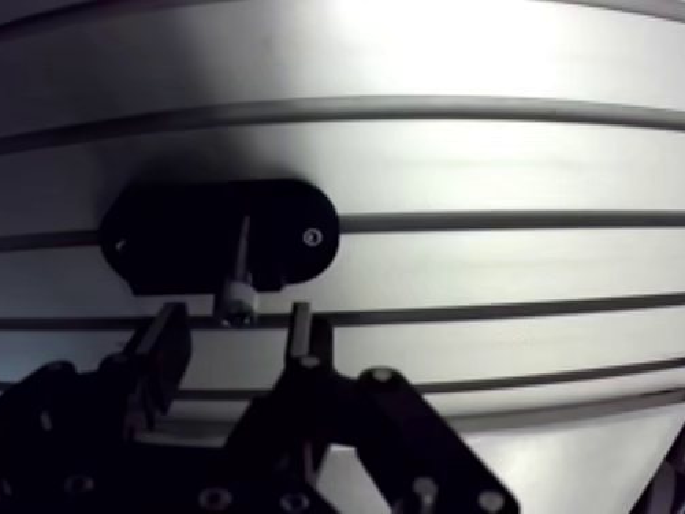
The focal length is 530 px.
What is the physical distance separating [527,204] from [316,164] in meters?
0.092

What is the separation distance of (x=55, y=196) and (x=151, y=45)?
0.272ft

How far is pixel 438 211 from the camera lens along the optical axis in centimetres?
21.9

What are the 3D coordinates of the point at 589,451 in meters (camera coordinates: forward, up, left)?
(0.290, -0.122, -0.158)

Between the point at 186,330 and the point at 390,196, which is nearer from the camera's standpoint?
the point at 186,330

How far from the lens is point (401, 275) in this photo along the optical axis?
9.24 inches

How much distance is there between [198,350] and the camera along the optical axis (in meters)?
0.255

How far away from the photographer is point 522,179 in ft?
0.693

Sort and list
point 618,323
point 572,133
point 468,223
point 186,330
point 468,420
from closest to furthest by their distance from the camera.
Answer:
point 186,330 < point 572,133 < point 468,223 < point 618,323 < point 468,420

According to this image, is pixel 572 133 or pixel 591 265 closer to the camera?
pixel 572 133

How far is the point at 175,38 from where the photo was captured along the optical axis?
0.178 m

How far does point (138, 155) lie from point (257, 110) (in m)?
0.053

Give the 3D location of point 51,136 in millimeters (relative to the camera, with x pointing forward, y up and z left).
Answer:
(200, 54, 127)

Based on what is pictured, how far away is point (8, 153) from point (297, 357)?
0.545ft

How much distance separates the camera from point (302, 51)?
7.19 inches

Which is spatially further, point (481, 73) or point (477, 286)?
point (477, 286)

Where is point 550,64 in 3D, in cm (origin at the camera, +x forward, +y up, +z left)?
(18.6, 7.6, -8.2)

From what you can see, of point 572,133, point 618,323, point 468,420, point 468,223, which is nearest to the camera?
point 572,133

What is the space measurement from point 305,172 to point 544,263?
0.118 metres

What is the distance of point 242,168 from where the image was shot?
20.7cm

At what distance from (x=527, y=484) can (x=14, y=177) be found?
1.125 ft

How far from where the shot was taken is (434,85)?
19.0 cm

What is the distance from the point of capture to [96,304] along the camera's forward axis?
0.784 feet
